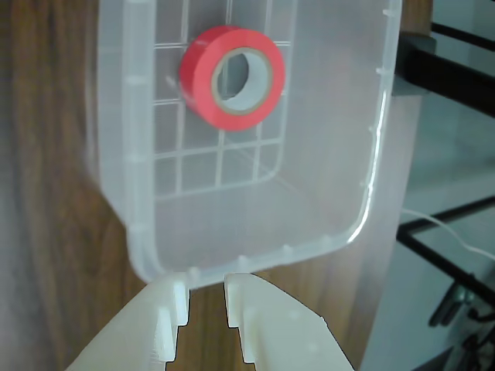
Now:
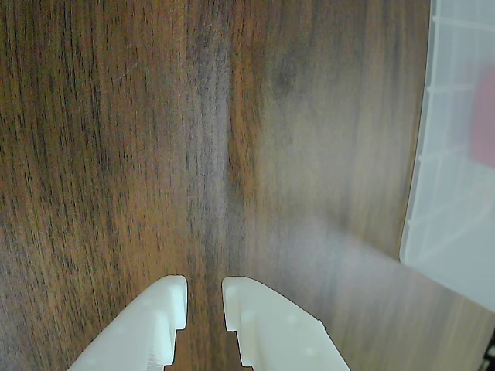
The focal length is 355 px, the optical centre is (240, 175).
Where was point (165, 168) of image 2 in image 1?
out of view
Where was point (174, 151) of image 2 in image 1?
out of view
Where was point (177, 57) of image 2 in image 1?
out of view
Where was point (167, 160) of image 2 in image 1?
out of view
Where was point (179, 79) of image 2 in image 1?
out of view
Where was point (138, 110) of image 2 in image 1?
out of view
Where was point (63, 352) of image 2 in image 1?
out of view
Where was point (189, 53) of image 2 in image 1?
out of view
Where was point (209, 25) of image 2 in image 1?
out of view
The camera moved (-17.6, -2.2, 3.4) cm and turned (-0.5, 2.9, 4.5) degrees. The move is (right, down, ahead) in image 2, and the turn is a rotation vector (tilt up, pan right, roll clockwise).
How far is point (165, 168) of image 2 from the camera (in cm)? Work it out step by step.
Same point in image 1: out of view, so can't triangulate
Depth: about 11.3 cm
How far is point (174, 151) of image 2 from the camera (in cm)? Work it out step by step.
Same point in image 1: out of view, so can't triangulate
Depth: about 11.2 cm
